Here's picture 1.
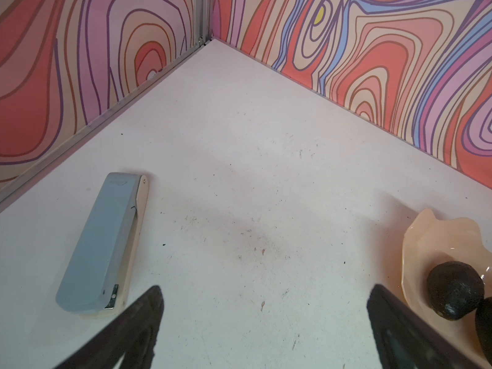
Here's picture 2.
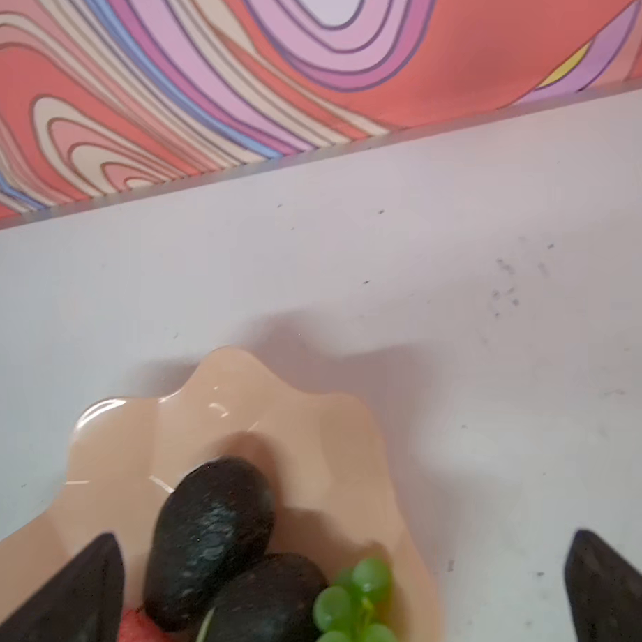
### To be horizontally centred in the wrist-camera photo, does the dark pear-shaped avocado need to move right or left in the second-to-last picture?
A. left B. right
A

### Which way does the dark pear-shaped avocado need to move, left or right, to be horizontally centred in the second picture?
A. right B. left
A

